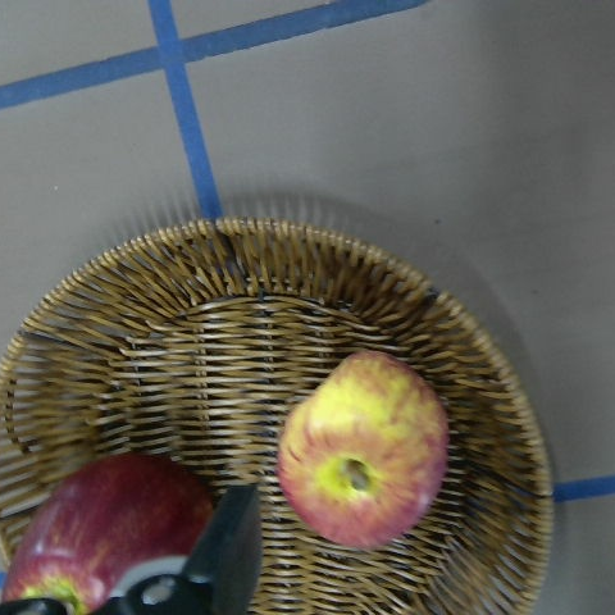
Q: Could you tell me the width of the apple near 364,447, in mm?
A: Roughly 70 mm.
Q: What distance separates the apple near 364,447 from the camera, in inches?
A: Somewhere near 8.5 in.
